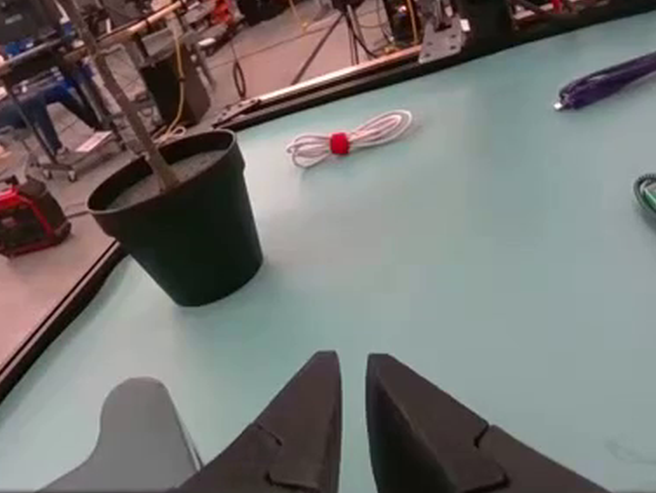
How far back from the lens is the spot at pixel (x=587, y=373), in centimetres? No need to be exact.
26
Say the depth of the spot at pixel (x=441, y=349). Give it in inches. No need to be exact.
12
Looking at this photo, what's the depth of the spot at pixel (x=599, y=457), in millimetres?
221
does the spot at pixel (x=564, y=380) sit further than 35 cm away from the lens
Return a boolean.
False
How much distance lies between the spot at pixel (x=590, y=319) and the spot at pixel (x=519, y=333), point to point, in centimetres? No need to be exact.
3
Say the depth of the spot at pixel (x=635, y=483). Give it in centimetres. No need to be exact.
21
